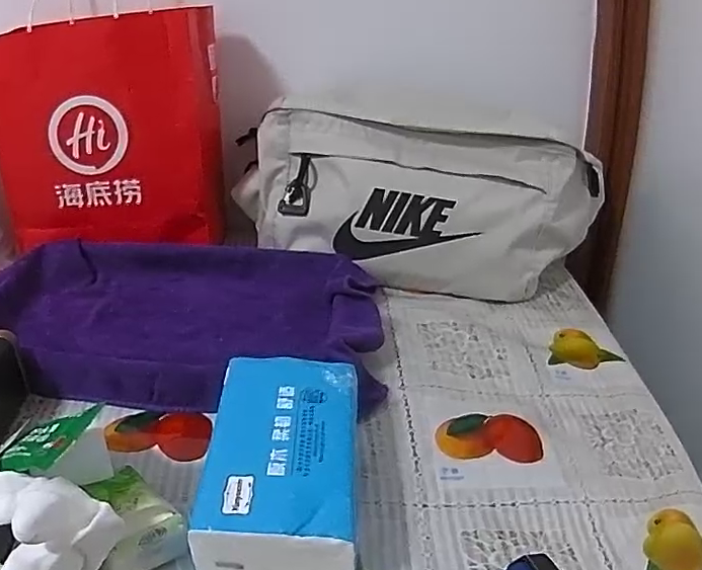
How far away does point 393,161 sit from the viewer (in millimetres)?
608

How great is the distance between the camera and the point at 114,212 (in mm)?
615

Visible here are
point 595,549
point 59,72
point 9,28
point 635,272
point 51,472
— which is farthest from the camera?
point 635,272

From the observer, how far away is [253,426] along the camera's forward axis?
360 mm

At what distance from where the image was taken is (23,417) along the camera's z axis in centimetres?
43.1

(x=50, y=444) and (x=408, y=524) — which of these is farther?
(x=408, y=524)

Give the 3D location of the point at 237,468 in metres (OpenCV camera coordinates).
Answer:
(-0.061, 0.101, 0.329)

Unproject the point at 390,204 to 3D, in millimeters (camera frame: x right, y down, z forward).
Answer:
(39, -79, 604)

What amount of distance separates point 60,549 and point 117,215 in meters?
0.425

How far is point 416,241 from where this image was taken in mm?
608

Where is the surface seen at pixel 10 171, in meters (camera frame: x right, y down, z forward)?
(-0.354, -0.132, 0.587)

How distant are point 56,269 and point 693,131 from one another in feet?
2.341

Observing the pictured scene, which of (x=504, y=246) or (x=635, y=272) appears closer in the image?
(x=504, y=246)

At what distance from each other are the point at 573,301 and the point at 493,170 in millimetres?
167

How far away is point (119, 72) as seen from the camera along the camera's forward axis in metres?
0.548

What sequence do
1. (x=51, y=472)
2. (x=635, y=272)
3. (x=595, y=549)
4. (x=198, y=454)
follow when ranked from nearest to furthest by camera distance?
(x=51, y=472)
(x=595, y=549)
(x=198, y=454)
(x=635, y=272)

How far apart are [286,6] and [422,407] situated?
473mm

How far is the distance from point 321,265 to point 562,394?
26.0cm

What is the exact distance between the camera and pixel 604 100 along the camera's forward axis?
0.732m

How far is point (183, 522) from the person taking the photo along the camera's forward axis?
32.7 centimetres

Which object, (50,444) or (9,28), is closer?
(50,444)

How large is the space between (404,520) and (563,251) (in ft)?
1.285

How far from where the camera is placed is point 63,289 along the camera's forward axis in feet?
1.952
